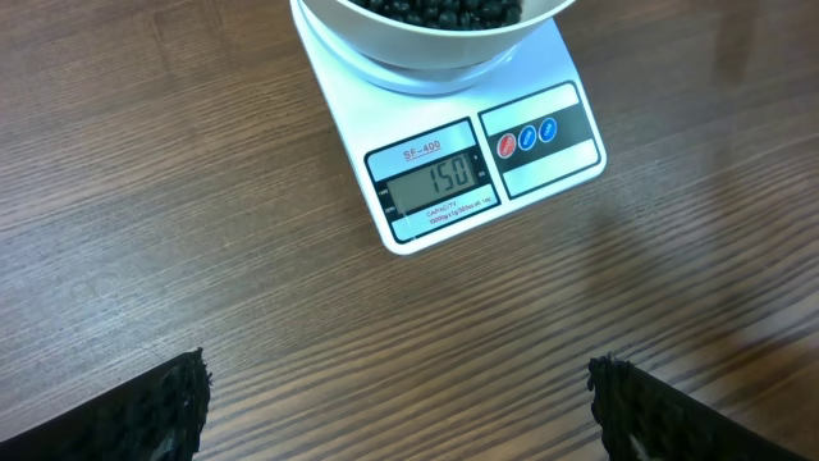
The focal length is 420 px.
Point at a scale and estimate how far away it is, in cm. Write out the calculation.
Location: (538, 77)
Edge pixels: (339, 132), (564, 43)
Apparent span = √((564 - 339)² + (132 - 43)²) = 242 px
Real span ≈ 15.0 cm
Distance = focal length × real span / apparent span = 420 × 15.0 / 242 = 26.0 cm
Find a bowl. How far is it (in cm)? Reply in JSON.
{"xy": [422, 37], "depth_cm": 16.2}
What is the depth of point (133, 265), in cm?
23.1
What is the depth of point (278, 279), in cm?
24.1
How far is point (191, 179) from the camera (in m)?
0.240
